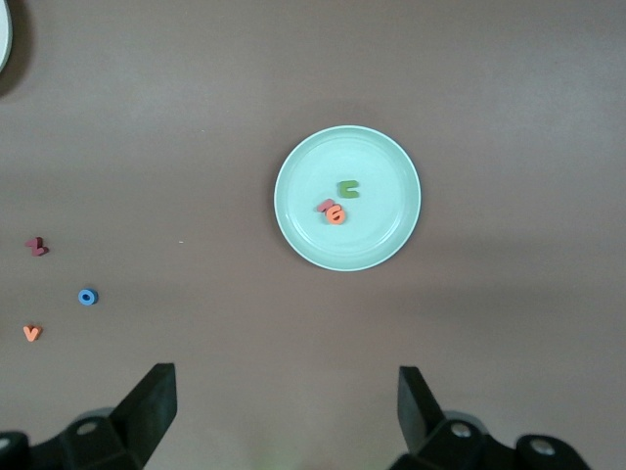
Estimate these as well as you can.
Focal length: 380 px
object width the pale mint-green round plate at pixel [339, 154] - 19.7cm.
